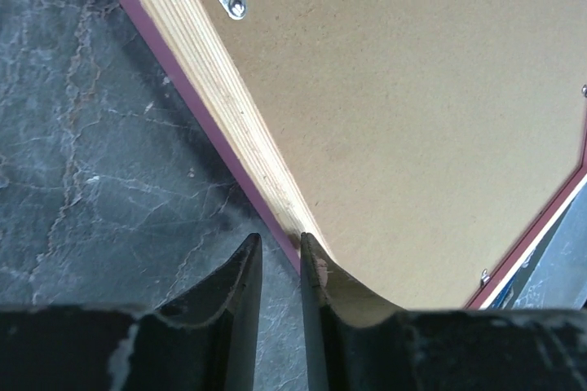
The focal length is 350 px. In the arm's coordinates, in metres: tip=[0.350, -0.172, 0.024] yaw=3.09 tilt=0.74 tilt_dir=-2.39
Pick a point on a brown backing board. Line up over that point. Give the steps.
Brown backing board: at (419, 102)
Going straight down, the gripper lands at: (279, 240)
Offset right in the picture ≈ 0.102 m
Offset up in the picture ≈ 0.049 m
Picture right, in the arm's axes = (cos(yaw), sin(yaw)) = (cos(3.09), sin(3.09)) = (-0.999, 0.052)
Picture up, in the arm's axes = (-sin(yaw), cos(yaw)) = (-0.052, -0.999)
Move = offset right * picture right + offset up * picture up = 0.102 * (-0.999, 0.052) + 0.049 * (-0.052, -0.999) = (-0.104, -0.044) m
New position = tip + move = (0.350, -0.172) + (-0.104, -0.044) = (0.246, -0.216) m
Distance to move = sqrt((-0.104)^2 + (-0.044)^2) = 0.113 m
Lined up already (within 0.02 m)? 0.113 >= 0.02, so no
